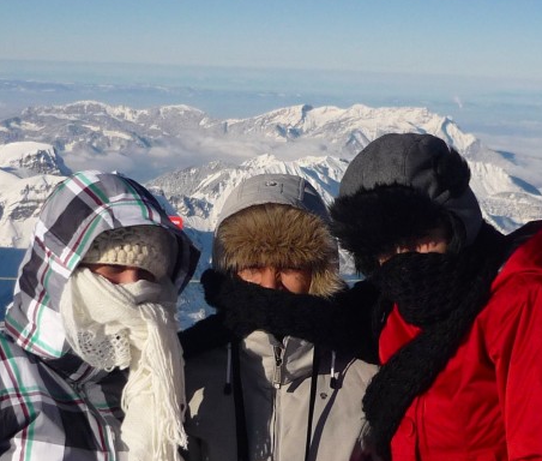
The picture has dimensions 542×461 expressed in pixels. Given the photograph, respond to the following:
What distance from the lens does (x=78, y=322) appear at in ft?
7.17

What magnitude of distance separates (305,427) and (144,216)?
737mm

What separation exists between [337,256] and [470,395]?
559 millimetres

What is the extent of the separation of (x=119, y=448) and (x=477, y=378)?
100 cm

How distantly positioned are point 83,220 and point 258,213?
1.58 ft

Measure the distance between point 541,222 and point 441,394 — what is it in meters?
0.55

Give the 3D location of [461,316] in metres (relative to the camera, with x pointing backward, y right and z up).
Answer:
(-2.08, 0.47, -0.22)

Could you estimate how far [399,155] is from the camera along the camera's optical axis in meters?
2.16

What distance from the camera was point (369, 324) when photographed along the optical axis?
2.43 m

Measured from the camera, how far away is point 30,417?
219 centimetres

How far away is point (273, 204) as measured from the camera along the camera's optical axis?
234 centimetres

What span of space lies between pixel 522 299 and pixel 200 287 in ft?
2.87

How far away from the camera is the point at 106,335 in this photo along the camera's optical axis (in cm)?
222

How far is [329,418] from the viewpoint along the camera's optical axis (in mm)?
2344

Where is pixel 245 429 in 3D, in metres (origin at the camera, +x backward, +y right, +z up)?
(-2.32, -0.07, -0.56)

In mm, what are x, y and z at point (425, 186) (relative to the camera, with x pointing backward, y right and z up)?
(-2166, 400, 112)

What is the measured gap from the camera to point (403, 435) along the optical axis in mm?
2228

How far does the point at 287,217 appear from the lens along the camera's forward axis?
7.67 feet
